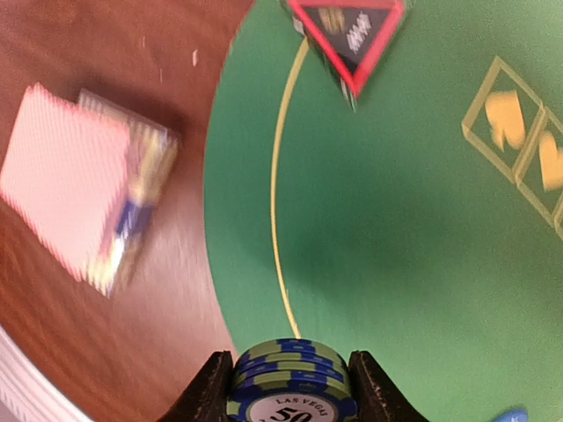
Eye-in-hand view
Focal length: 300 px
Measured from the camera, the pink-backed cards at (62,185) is 11.7 cm away.
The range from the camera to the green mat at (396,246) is 14.2 cm.
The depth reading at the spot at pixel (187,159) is 14.8 cm.
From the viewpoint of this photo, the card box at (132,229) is 13.8 cm away.
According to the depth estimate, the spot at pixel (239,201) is 14.6 cm from the camera.
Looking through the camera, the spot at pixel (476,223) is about 13.8 cm away.
